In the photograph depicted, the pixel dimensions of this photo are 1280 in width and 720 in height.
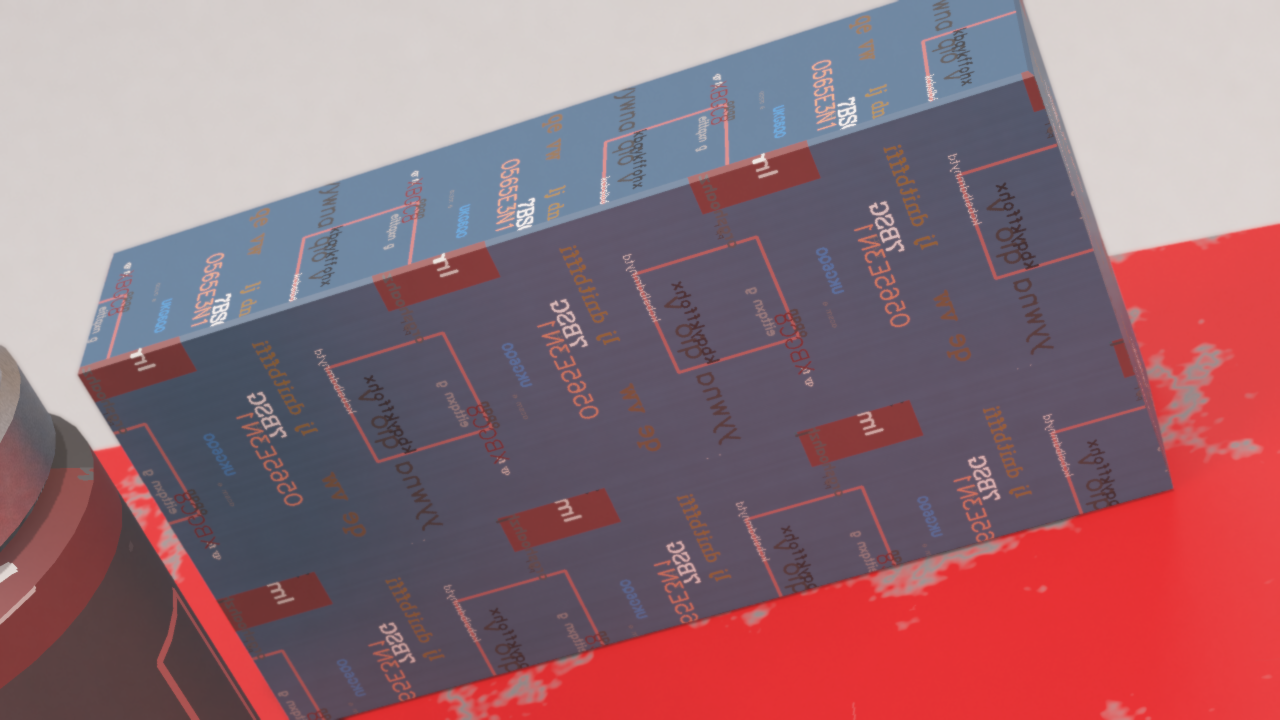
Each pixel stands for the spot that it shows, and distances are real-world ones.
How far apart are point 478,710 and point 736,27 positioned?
151.0 centimetres

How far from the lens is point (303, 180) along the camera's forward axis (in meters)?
2.049

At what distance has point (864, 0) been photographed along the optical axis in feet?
6.409

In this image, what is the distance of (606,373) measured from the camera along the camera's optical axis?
478mm

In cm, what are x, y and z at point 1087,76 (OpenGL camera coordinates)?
(28.7, 18.2, -177.1)

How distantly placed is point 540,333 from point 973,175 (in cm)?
7.9

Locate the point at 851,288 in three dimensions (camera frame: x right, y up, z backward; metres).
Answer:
(0.036, 0.012, -0.467)

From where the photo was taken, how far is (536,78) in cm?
204.1

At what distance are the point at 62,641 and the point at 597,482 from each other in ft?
0.399

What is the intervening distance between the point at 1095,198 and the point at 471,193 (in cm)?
122.5

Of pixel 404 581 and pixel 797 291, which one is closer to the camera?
pixel 797 291

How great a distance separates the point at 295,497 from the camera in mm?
495

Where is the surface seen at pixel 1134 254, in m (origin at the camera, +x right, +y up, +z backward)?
(0.099, 0.021, -0.552)

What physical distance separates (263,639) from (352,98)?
5.368ft

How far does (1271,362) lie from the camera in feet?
1.674

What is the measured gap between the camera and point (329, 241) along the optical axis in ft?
1.582

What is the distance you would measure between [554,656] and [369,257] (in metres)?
0.091

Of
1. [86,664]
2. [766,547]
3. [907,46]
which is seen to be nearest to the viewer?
[86,664]

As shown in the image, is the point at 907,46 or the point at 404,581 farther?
the point at 404,581

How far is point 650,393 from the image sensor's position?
0.480 metres

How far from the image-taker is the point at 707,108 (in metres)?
0.470

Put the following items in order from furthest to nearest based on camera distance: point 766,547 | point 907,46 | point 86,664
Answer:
point 766,547
point 907,46
point 86,664
